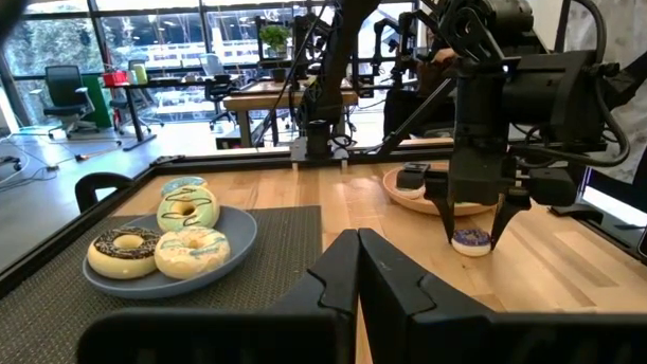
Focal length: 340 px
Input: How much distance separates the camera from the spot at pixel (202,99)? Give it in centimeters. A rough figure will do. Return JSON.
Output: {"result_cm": 432}
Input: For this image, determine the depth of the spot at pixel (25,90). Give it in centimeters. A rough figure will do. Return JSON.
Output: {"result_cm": 442}
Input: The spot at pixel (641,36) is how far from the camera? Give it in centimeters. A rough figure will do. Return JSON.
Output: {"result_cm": 199}
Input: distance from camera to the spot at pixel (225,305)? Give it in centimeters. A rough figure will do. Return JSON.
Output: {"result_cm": 34}
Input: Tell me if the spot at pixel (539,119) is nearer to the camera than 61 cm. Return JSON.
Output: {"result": true}
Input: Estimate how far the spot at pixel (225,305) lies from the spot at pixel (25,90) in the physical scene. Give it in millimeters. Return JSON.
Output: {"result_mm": 5660}
